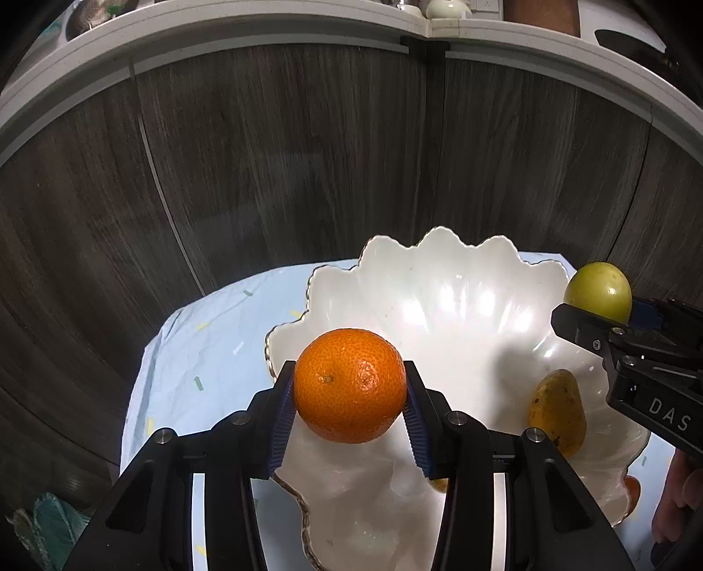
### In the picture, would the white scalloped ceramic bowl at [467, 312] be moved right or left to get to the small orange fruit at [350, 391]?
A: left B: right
A

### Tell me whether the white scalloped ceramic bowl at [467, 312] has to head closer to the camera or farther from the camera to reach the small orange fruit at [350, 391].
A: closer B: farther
A

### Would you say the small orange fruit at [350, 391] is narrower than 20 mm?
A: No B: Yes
A

